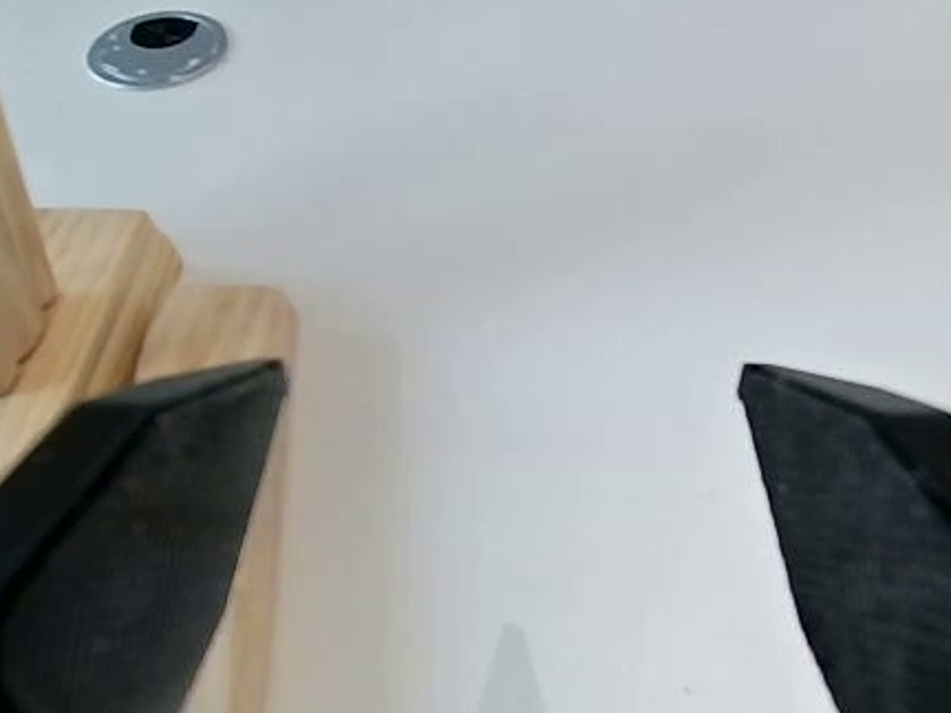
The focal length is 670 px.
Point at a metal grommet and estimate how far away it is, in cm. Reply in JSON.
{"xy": [155, 51], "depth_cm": 29.1}
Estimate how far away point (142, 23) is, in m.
0.305
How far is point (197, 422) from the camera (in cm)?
7.6
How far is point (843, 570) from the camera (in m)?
0.073
